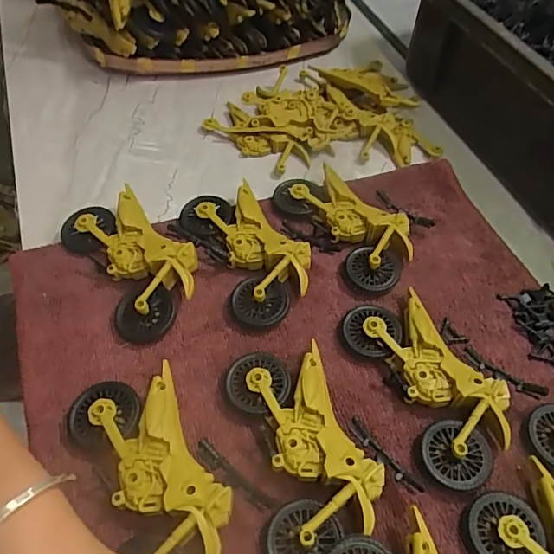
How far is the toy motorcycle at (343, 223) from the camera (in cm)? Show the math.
Endpoints: (289, 188), (412, 259)
True size ~ 10.3 cm
Size in the image = sqrt((412 - 289)**2 + (259 - 188)**2) = 142 px
Focal length ~ 490 px
Depth = focal length * true size / size in the image = 490 * 10.3 / 142 = 35.5 cm
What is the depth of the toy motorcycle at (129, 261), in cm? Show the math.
Endpoints: (80, 210), (160, 339)
True size ~ 10.0 cm
Size in the image = sqrt((160 - 80)**2 + (339 - 210)**2) = 152 px
Depth = focal length * true size / size in the image = 490 * 10.0 / 152 = 32.2 cm
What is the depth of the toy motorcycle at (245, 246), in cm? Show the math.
Endpoints: (239, 187), (286, 313)
True size ~ 9.2 cm
Size in the image = sqrt((286 - 239)**2 + (313 - 187)**2) = 134 px
Depth = focal length * true size / size in the image = 490 * 9.2 / 134 = 33.6 cm
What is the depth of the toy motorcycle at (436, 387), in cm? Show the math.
Endpoints: (361, 307), (477, 488)
True size ~ 12.5 cm
Size in the image = sqrt((477 - 361)**2 + (488 - 307)**2) = 215 px
Depth = focal length * true size / size in the image = 490 * 12.5 / 215 = 28.5 cm
